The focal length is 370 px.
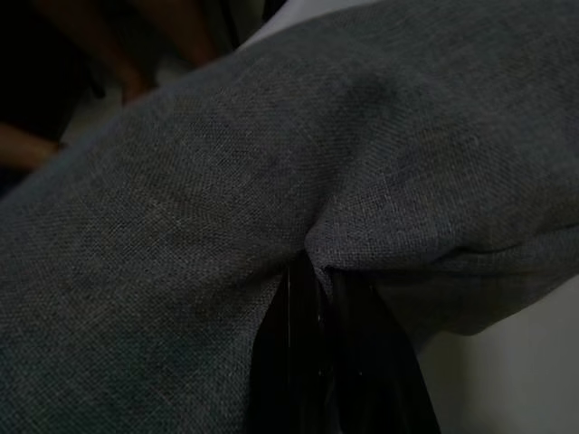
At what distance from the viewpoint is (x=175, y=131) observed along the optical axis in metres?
0.091

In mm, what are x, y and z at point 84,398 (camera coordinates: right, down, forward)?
(-42, 37, 74)

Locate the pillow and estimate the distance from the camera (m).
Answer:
(271,180), 0.089 m

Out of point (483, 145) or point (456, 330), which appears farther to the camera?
point (456, 330)

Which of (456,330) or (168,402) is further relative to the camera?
(456,330)

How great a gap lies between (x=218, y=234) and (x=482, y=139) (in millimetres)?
62

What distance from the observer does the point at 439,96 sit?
0.085 metres

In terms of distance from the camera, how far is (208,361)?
82 millimetres

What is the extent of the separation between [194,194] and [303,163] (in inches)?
1.06

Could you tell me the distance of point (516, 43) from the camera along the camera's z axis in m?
0.091

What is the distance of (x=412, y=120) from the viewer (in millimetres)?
83

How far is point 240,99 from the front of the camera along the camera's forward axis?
0.091 metres

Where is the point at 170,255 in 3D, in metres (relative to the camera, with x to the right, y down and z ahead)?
(-0.028, 0.010, 0.084)

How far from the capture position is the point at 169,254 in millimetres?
84

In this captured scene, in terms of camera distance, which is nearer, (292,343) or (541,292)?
(292,343)

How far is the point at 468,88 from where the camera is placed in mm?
89

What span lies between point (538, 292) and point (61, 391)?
0.122 m
